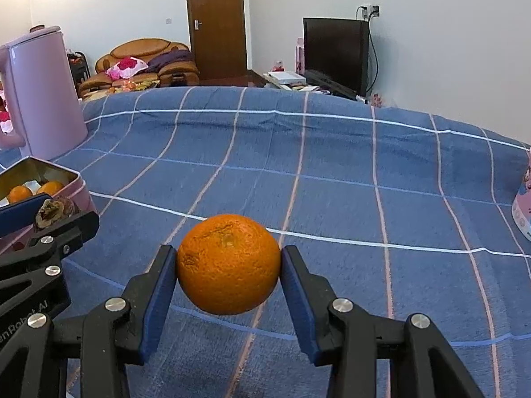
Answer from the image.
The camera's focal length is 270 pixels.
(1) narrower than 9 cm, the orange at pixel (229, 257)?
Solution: yes
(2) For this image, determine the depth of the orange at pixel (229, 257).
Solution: ~4.0 in
